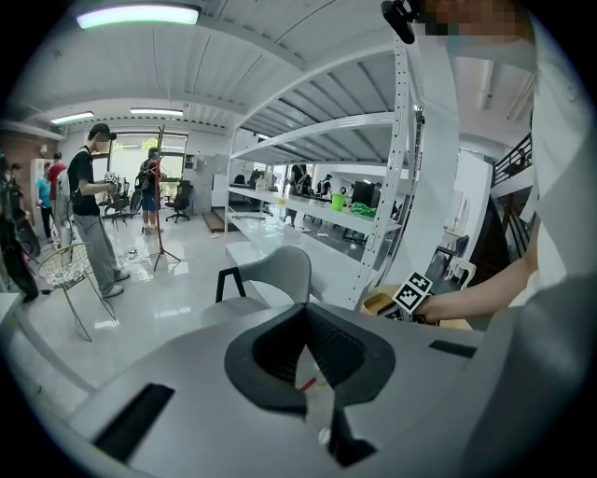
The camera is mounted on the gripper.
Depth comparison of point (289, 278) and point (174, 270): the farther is point (174, 270).
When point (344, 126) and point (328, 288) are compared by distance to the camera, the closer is point (344, 126).
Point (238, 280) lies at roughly 804 millimeters from the camera.
